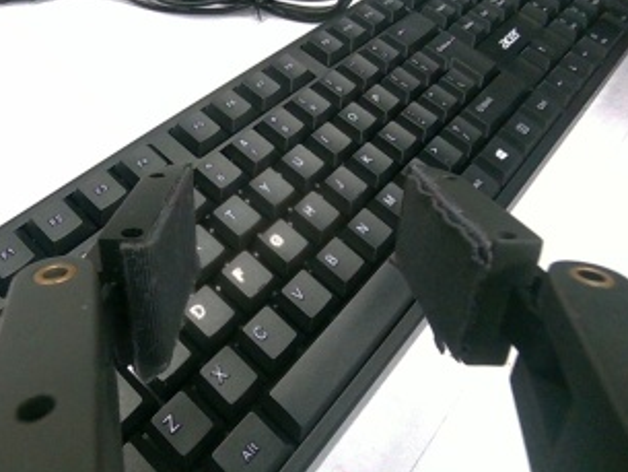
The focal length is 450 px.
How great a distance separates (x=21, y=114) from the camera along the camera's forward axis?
0.188 meters

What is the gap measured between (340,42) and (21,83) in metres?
0.155

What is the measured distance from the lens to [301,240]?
0.162 meters

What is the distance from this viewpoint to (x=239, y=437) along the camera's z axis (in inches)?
4.95

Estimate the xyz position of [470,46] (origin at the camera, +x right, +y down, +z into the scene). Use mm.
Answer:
(82, -101, 248)

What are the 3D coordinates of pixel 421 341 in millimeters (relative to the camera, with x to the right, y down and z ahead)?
(40, 40, 173)

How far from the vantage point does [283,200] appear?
0.556ft

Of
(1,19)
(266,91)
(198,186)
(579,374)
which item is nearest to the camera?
(579,374)

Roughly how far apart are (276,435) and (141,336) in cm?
6.6

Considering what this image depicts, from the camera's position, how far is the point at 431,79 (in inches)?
8.89

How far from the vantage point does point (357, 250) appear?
0.557ft

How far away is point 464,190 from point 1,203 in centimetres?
16.8

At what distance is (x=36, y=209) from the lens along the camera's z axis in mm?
146

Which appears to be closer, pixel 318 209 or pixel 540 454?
pixel 540 454

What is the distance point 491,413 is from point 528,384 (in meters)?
0.095

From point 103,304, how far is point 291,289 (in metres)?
0.084

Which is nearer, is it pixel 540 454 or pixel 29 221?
pixel 540 454

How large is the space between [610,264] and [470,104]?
95 millimetres

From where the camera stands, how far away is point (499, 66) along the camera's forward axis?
0.809 ft

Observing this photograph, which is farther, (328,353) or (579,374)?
(328,353)

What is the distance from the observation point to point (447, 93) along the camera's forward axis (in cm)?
22.0

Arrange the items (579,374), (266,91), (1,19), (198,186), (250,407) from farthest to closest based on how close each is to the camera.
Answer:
(1,19), (266,91), (198,186), (250,407), (579,374)

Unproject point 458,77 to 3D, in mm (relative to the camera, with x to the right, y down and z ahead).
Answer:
(70, -78, 228)
